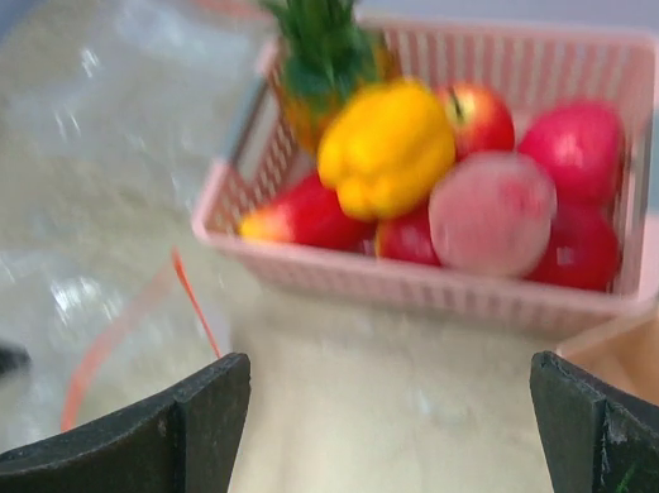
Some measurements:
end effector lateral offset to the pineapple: 3.8 centimeters left.
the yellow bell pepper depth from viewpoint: 29.5 centimeters.
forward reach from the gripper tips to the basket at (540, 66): 30.2 centimeters.
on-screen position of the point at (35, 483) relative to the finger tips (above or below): Below.
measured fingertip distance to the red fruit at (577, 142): 25.4 centimeters.
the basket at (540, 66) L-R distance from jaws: 11.5 centimeters right.
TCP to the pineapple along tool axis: 24.8 centimeters.
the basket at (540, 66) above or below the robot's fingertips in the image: Above.
